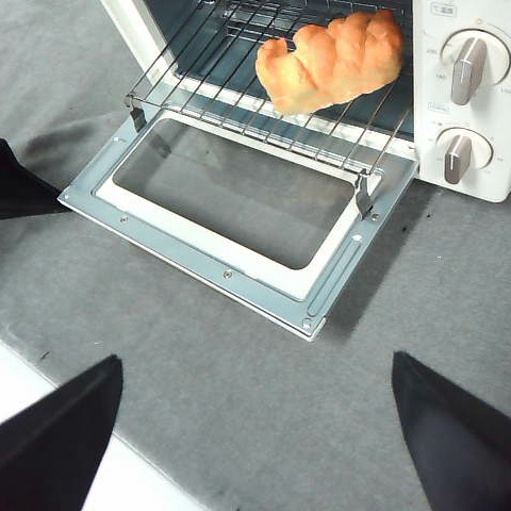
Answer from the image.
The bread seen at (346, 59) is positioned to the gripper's right.
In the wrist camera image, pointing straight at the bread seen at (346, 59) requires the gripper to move up.
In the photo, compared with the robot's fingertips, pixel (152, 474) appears lower.
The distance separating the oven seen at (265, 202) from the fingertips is 33 cm.
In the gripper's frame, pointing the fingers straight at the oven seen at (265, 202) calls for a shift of 1 cm right and 5 cm down.
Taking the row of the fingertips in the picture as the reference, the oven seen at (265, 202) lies above it.
